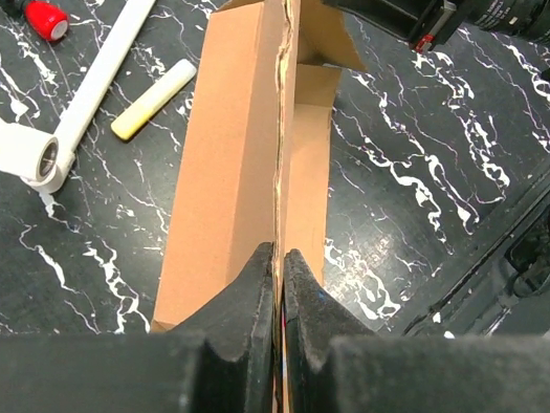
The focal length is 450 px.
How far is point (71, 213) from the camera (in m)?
0.48
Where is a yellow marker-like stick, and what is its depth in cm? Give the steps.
Pixel: (162, 90)
Edges: (115, 135), (191, 64)
Size in the image = √((191 − 115)² + (135 − 64)²) = 104 px
Actual size ≈ 12.0 cm
Depth = focal length × actual size ÷ size in the image = 450 × 12.0 ÷ 104 = 51.9 cm
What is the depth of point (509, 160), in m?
0.61
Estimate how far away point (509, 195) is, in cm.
59.8
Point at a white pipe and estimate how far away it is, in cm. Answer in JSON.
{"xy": [80, 113], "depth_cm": 47.5}
